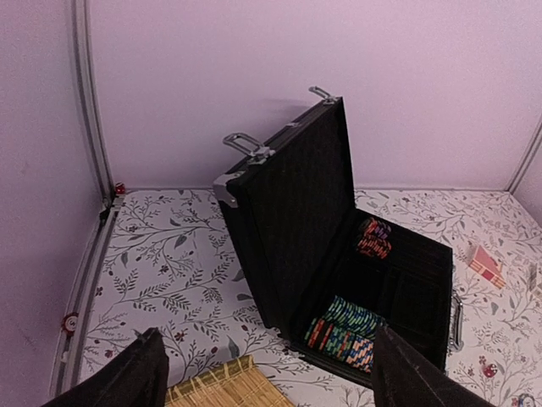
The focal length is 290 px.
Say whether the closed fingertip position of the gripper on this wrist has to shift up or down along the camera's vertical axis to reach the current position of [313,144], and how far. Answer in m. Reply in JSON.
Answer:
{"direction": "up", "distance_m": 0.114}

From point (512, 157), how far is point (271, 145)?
871 mm

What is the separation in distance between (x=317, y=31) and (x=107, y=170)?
1.541 ft

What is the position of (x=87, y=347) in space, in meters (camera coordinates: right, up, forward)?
(-0.231, -0.189, 0.286)

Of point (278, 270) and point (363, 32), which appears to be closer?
point (278, 270)

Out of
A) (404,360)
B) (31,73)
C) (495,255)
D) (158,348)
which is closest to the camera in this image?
(404,360)

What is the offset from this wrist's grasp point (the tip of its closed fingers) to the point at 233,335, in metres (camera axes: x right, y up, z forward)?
(-0.045, -0.121, 0.244)

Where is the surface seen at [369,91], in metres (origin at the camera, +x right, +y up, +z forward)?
(0.195, 0.208, 0.507)

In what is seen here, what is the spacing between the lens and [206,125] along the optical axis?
0.509 m

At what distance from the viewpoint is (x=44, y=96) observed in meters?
0.305

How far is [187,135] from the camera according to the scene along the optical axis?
514mm

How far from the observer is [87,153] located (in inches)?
18.09

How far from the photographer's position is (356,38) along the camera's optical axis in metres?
0.440

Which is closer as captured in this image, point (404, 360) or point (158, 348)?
point (404, 360)

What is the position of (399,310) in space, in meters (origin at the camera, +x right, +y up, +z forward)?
(0.187, -0.159, 0.364)

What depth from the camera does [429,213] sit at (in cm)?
58.4

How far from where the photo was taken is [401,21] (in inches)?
16.63

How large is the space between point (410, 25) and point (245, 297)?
1.802ft

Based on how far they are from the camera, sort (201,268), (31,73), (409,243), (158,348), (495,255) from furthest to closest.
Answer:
(495,255) → (409,243) → (201,268) → (31,73) → (158,348)

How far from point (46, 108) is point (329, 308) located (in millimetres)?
475

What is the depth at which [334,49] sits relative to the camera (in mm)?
450

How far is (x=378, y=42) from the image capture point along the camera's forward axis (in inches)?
17.63

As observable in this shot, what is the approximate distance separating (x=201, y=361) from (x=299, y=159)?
26.1 cm

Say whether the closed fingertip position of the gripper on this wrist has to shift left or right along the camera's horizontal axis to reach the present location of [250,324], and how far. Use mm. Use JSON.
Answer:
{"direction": "left", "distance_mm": 24}

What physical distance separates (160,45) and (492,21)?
26.88 inches

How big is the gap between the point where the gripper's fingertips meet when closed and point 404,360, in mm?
47
